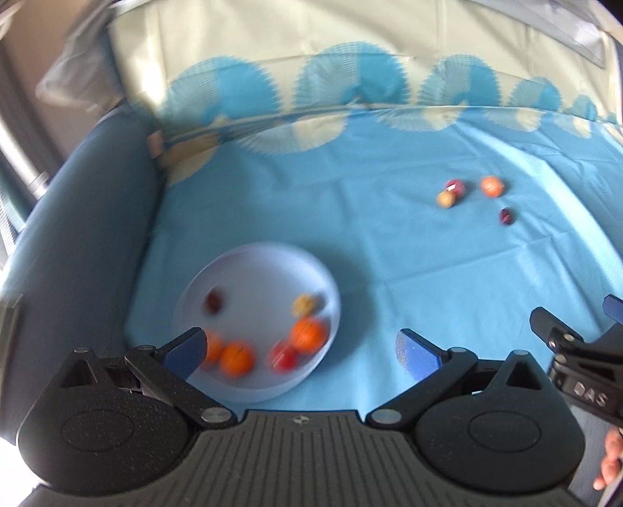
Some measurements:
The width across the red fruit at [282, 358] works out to 32 mm.
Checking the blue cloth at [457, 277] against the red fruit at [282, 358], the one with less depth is the red fruit.
